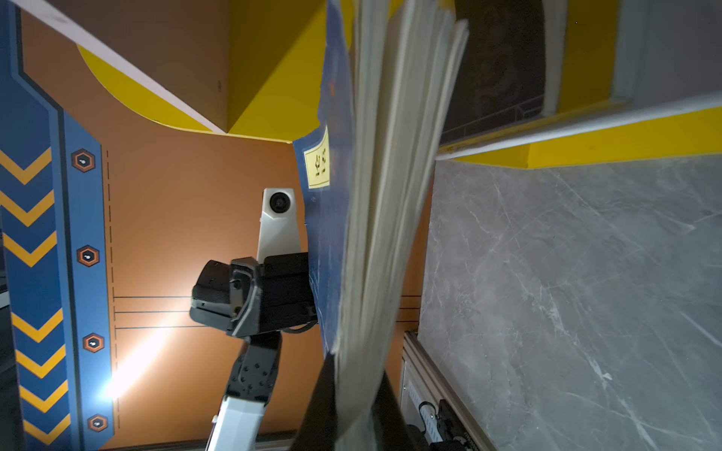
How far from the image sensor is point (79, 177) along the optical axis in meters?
0.55

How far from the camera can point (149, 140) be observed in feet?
1.84

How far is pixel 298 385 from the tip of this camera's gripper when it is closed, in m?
0.74

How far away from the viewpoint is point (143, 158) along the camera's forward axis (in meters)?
0.56

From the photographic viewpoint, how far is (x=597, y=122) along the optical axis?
13.6 cm

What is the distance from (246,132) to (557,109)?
26.9 centimetres

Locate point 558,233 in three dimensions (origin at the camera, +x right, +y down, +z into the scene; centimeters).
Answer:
(25.6, 1.7, 31.3)

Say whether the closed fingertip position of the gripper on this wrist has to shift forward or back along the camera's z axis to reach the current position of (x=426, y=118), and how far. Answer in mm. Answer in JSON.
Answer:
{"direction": "back", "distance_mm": 34}

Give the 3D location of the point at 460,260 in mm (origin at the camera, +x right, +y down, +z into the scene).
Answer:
(216, 77, 503)

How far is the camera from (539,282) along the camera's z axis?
0.34m

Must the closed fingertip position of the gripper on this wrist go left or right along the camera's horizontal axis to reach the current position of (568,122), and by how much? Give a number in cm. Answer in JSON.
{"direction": "right", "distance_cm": 12.5}

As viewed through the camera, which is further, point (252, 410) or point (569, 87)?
point (252, 410)

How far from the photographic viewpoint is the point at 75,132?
535 mm

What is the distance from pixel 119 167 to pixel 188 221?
174mm

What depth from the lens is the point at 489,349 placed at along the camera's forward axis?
16.38 inches

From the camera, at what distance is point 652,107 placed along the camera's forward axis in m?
0.11

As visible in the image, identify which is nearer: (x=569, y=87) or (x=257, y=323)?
(x=569, y=87)

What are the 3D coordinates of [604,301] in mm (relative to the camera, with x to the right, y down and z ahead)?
(263, 80, 263)

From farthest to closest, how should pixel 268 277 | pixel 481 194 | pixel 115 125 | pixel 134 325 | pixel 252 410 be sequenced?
1. pixel 134 325
2. pixel 115 125
3. pixel 481 194
4. pixel 252 410
5. pixel 268 277

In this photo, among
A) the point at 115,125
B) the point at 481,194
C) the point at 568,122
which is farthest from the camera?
the point at 115,125

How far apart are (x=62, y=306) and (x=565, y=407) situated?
0.95 m

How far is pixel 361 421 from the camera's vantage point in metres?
0.07

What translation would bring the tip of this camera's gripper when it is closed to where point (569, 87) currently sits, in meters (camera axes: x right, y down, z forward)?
(0.114, -0.114, 0.037)

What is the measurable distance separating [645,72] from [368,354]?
6.44 inches

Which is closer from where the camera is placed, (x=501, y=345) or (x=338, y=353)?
(x=338, y=353)

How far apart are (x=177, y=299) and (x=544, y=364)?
73.3 cm

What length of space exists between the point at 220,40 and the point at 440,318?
23.08 inches
